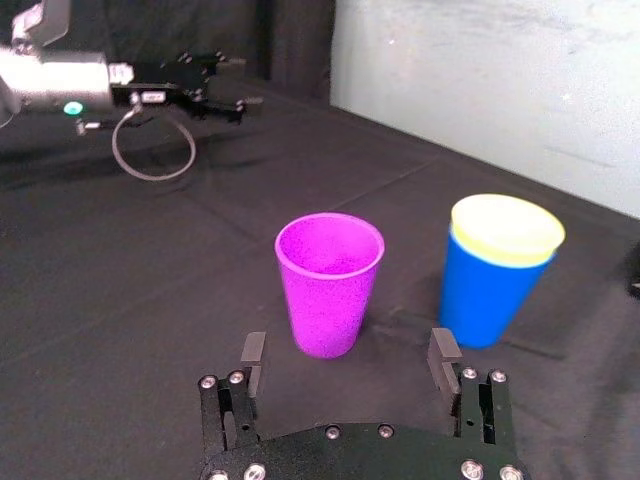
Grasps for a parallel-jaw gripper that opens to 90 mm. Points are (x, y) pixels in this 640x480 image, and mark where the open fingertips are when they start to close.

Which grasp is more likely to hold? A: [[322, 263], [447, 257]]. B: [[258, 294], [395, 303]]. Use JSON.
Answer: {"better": "B", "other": "slips"}

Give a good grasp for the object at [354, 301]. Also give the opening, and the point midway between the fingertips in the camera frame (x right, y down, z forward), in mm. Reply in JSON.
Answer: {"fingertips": [[261, 276], [394, 283]], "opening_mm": 85, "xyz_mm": [2, 21, 251]}

